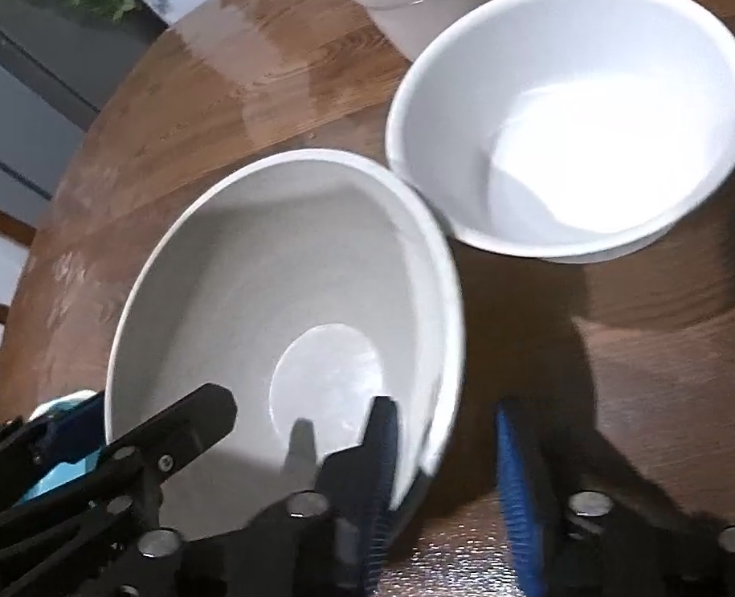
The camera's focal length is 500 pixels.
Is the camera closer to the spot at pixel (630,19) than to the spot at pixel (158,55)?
yes
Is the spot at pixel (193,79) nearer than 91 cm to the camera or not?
yes
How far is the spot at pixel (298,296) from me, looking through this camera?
Its depth is about 18.8 cm.
